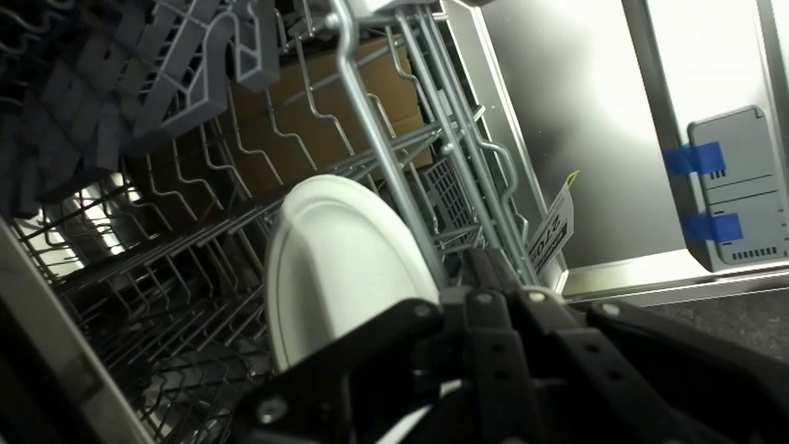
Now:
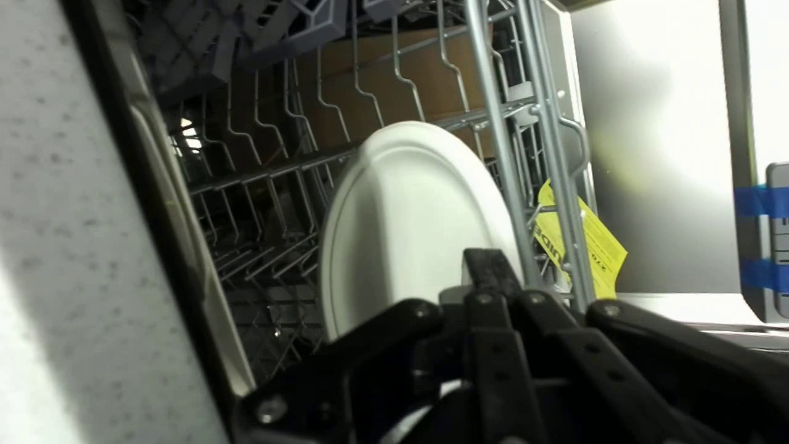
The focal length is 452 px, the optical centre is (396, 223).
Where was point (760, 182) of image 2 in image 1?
[684, 142]
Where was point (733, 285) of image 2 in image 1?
[678, 242]
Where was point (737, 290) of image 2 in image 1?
[682, 245]
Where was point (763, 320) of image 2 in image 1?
[710, 270]
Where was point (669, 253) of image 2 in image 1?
[615, 221]
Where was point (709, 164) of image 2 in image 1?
[635, 132]
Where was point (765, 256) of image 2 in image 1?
[701, 211]
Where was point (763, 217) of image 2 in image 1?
[693, 174]
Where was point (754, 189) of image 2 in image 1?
[679, 150]
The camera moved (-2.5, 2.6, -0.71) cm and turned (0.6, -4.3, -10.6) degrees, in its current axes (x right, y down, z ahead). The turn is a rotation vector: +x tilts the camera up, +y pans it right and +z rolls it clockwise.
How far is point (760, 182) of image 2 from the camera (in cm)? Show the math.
In image 1: (684, 142)
Lens distortion: small
With the camera's turn undone = (684, 142) rotated by (-0.6, 4.3, 10.6) degrees = (744, 203)
Shift in y = 203 - 182 = 21 px
Pixels from centre = 203 - 223 = -20 px
Depth = (focal length × move down - pixels from centre × move ahead) / shift = (452 × 2.6 - (-20) × (-0.71)) / 21 = (1175.2 - 14.2) / 21 = 1161 / 21 = 55.3 cm
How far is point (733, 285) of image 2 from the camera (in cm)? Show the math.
In image 1: (678, 242)
Lens distortion: small
With the camera's turn undone = (678, 242) rotated by (-0.6, 4.3, 10.6) degrees = (718, 305)
Shift in y = 305 - 285 = 20 px
Pixels from centre = 305 - 223 = 82 px
Depth = (focal length × move down - pixels from centre × move ahead) / shift = (452 × 2.6 - 82 × (-0.71)) / 20 = (1175.2 - (-58.22)) / 20 = 1233.42 / 20 = 61.7 cm
